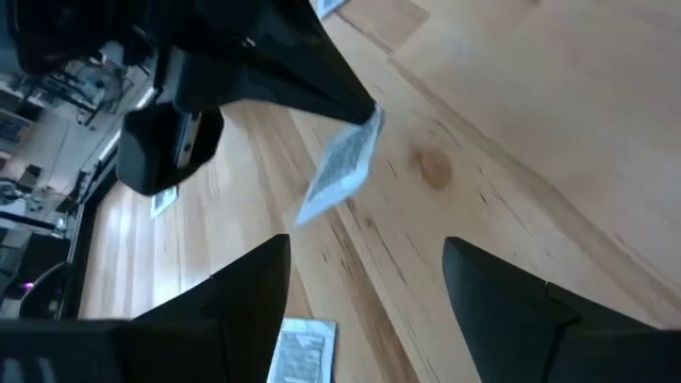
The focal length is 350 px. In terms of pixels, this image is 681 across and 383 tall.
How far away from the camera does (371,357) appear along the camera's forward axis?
173 mm

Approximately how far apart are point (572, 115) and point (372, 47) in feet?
0.527

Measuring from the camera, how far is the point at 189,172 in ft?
0.651

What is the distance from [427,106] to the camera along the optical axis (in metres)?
0.211

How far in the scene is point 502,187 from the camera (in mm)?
163

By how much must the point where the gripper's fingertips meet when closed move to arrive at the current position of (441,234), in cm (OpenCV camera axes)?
(4.0, 0.1, 6.5)

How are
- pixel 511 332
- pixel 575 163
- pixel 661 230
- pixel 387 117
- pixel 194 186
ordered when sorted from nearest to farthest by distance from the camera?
pixel 511 332
pixel 661 230
pixel 575 163
pixel 387 117
pixel 194 186

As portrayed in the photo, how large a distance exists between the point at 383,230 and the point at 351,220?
0.026 metres

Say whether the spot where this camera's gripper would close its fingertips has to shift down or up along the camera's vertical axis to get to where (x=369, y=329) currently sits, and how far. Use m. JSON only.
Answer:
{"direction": "down", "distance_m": 0.051}

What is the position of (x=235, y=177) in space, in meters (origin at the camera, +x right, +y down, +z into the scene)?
(-0.103, -0.017, 0.330)

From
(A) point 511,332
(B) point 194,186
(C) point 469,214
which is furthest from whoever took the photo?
(B) point 194,186

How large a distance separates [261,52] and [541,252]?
14.8cm

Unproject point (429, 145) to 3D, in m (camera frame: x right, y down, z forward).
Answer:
(0.050, -0.029, 0.200)

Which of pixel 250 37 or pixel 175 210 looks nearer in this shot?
pixel 250 37

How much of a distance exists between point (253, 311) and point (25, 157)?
178.57 inches

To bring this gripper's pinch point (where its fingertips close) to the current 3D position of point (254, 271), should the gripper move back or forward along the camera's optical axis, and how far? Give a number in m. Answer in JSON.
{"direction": "back", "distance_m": 0.033}

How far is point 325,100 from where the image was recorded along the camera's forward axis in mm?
142

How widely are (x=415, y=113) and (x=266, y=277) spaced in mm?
167

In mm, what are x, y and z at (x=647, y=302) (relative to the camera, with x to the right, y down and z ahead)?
(105, 37, 117)

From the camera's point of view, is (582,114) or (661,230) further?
(582,114)

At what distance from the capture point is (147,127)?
163mm

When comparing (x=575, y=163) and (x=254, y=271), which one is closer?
(x=254, y=271)

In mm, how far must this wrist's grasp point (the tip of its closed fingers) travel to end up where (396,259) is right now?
80

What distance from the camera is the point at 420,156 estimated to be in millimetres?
201

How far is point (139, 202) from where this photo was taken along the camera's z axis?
0.475 metres

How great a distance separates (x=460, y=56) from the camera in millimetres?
209
